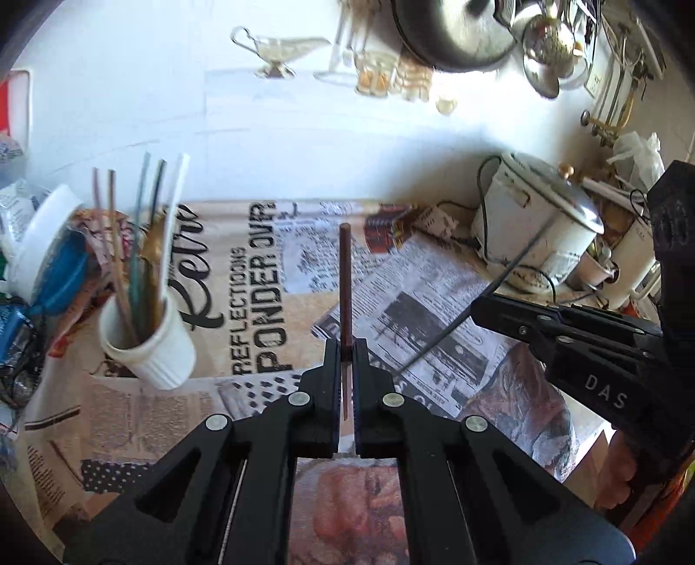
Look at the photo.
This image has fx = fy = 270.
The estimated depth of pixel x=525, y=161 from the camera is 0.376 metres.
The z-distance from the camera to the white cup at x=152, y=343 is 0.179 metres.
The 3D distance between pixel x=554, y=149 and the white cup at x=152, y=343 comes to 0.878 metres.
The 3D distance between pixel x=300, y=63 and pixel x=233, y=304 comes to 0.344 metres.
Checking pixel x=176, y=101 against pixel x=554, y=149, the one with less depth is pixel x=176, y=101.
